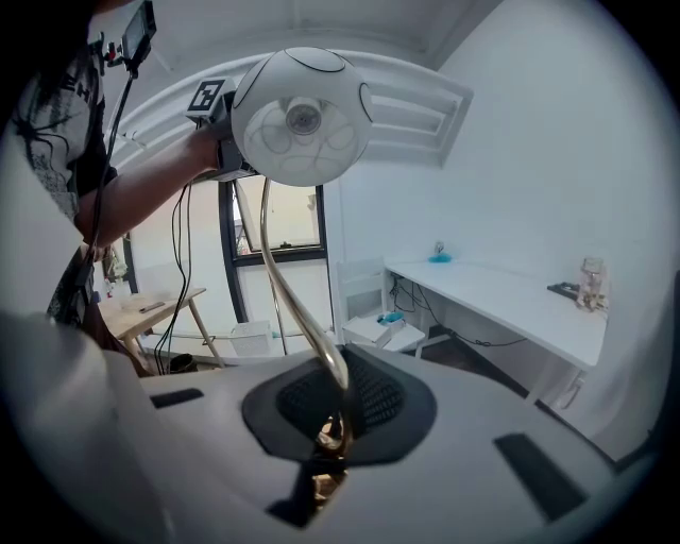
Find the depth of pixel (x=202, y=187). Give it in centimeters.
112.5cm
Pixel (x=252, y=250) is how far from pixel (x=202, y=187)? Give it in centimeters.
81.2cm
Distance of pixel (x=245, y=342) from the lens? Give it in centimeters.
115.8cm
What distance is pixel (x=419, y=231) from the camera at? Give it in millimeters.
1207mm
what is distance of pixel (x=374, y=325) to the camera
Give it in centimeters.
86.4cm
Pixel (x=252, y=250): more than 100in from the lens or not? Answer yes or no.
no
